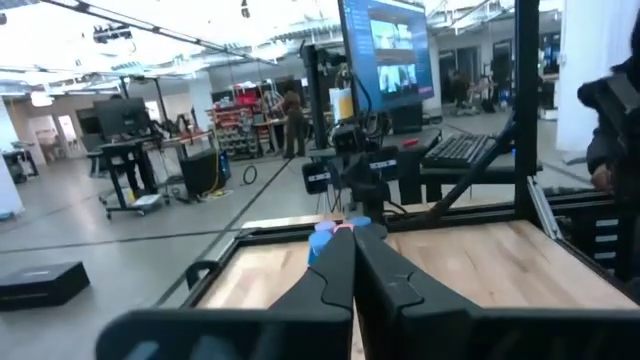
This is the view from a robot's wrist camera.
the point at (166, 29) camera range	4.64 m
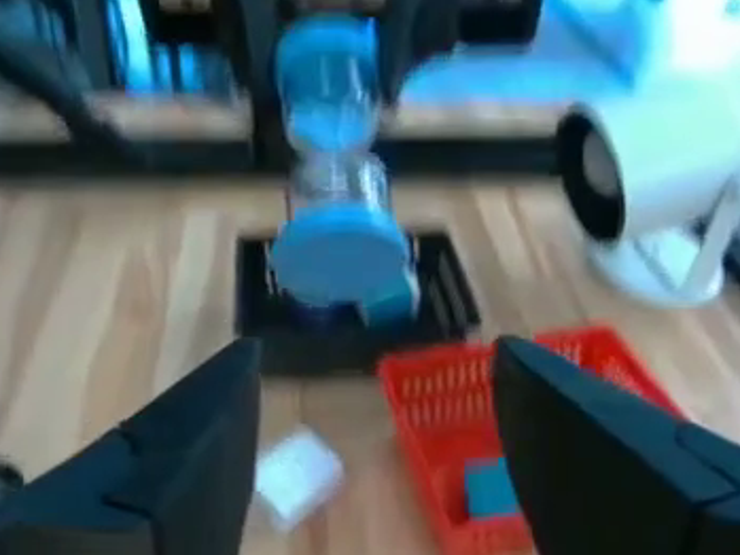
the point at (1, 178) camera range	0.63 m
